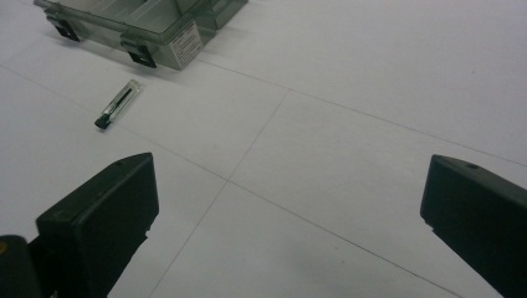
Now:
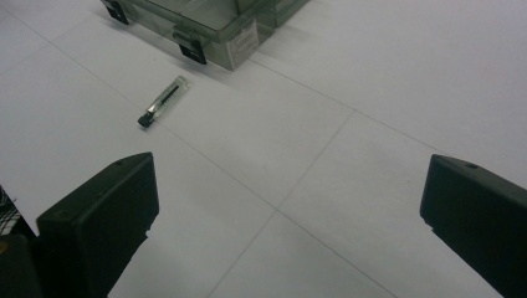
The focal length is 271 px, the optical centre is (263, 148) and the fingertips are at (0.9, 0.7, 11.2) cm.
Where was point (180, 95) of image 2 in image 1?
[134, 96]
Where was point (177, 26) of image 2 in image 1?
[123, 35]
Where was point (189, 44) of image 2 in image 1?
[137, 49]
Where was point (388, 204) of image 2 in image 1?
[322, 161]
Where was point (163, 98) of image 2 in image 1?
[117, 101]
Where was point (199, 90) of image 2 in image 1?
[151, 90]
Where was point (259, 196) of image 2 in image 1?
[211, 172]
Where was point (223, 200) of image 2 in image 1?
[179, 180]
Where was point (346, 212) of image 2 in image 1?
[288, 173]
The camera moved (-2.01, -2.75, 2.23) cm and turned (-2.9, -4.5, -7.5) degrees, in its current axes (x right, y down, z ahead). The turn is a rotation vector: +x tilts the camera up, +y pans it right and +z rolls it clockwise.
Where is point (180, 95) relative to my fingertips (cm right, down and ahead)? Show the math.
Match in image 1: (134, 96)
Lens distortion: small
Without the rotation = (134, 96) rotated by (2.9, 4.5, 7.5) degrees = (166, 69)
Disparity in y = 69 - 95 = -26 px
Pixels from centre = 69 - 148 = -79 px
Depth = (focal length * move down - pixels from centre * move ahead) / disparity = (271 * (-2.75) - (-79) * 2.23) / (-26) = (-745.25 - (-176.17)) / (-26) = -569.08 / (-26) = 21.9 cm
Right of the camera = (x - centre x) * depth / focal length = (180 - 263) * 21.9 / 271 = -6.7 cm
Down from the camera = (y - centre y) * depth / focal length = (95 - 148) * 21.9 / 271 = -4.3 cm
From the fingertips = (right, down, depth) - fingertips = (-6.7, -4.3, 21.9) - (0.9, 0.7, 11.2) = (-7.6, -5.0, 10.7) cm
Between the fingers? no
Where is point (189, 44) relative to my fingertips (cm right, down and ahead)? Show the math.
Match in image 1: (137, 49)
Lens distortion: small
Without the rotation = (137, 49) rotated by (2.9, 4.5, 7.5) degrees = (174, 22)
Disparity in y = 22 - 44 = -22 px
Pixels from centre = 22 - 148 = -126 px
Depth = (focal length * move down - pixels from centre * move ahead) / disparity = (271 * (-2.75) - (-126) * 2.23) / (-22) = (-745.25 - (-280.98)) / (-22) = -464.27 / (-22) = 21.1 cm
Right of the camera = (x - centre x) * depth / focal length = (189 - 263) * 21.1 / 271 = -5.8 cm
Down from the camera = (y - centre y) * depth / focal length = (44 - 148) * 21.1 / 271 = -8.1 cm
From the fingertips = (right, down, depth) - fingertips = (-5.8, -8.1, 21.1) - (0.9, 0.7, 11.2) = (-6.7, -8.8, 9.9) cm
Between the fingers? no
